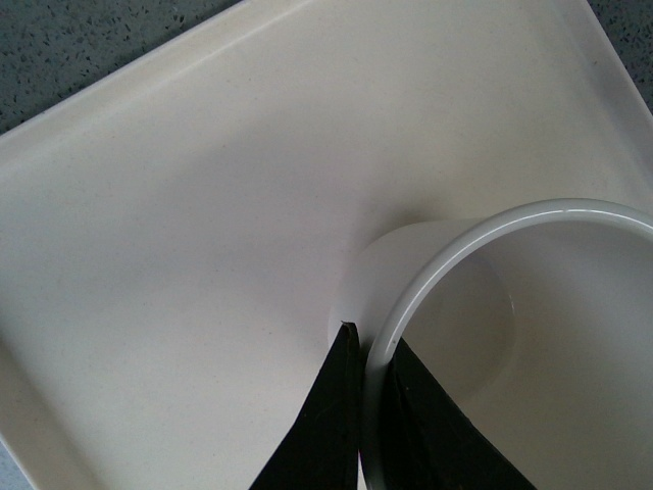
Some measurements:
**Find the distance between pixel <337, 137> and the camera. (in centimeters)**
about 17.6 cm

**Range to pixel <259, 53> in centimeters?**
about 17.4 cm

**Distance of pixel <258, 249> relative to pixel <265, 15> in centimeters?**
about 10.1 cm

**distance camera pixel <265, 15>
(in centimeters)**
about 17.5 cm

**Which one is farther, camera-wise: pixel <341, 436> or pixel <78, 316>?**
pixel <78, 316>

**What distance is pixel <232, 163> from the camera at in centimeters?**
about 17.1 cm

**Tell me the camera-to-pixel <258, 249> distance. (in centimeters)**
about 17.0 cm

